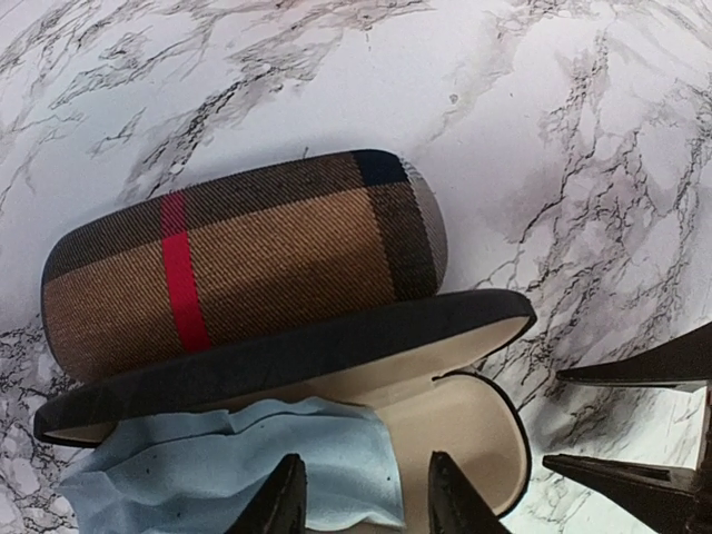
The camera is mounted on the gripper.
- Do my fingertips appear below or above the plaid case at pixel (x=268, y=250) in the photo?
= below
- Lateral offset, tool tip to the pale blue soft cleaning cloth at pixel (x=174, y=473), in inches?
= left: 2.7
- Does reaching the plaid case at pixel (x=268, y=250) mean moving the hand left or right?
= left
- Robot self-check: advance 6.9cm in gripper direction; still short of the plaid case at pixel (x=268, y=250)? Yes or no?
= no
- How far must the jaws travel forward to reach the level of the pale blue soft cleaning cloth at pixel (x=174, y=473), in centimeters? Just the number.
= 0.9
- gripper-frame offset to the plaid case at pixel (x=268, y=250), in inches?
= left: 1.2, up: 1.9, forward: 1.6
